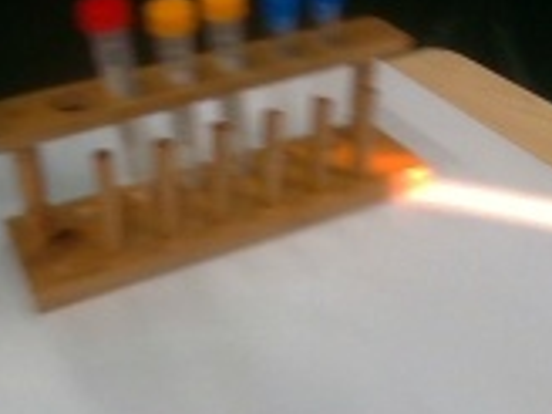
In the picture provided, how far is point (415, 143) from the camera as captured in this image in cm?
49.3

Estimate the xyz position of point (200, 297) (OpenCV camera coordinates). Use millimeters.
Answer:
(-39, 46, 368)

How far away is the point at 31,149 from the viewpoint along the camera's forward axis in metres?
0.352

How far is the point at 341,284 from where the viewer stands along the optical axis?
379 millimetres

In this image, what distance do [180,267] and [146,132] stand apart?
0.473ft

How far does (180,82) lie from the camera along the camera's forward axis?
14.65 inches

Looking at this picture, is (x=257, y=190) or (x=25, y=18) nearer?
(x=257, y=190)

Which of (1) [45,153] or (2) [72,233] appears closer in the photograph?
(2) [72,233]

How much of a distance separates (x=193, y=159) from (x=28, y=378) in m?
0.152

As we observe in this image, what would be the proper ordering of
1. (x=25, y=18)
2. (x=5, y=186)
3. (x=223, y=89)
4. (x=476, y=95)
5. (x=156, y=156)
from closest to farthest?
1. (x=156, y=156)
2. (x=223, y=89)
3. (x=5, y=186)
4. (x=476, y=95)
5. (x=25, y=18)

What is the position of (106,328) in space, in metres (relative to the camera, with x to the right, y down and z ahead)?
(-0.083, 0.059, 0.349)

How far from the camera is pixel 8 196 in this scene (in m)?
0.434

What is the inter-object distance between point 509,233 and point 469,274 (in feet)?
0.150

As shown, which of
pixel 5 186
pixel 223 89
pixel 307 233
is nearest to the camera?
pixel 223 89

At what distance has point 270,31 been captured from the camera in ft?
1.280

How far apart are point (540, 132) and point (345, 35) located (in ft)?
0.656

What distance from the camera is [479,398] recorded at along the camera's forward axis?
1.054ft

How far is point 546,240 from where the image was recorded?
411 mm

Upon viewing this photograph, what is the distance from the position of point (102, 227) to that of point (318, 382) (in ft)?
0.429

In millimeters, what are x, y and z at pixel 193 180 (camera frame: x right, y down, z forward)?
(-49, -15, 421)

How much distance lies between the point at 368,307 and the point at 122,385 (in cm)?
12.5

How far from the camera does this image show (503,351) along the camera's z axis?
1.127 ft

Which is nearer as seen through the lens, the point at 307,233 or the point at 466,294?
the point at 466,294
